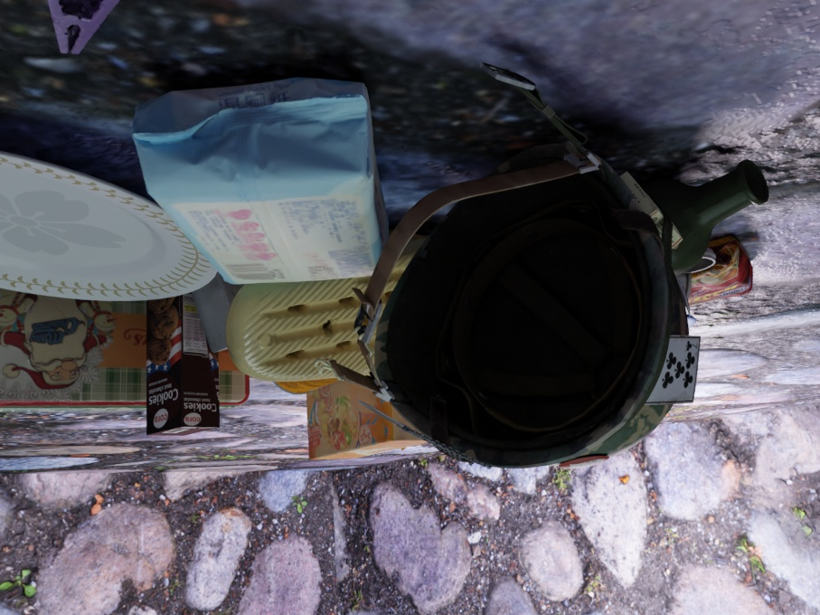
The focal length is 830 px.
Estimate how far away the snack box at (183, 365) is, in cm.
65.4
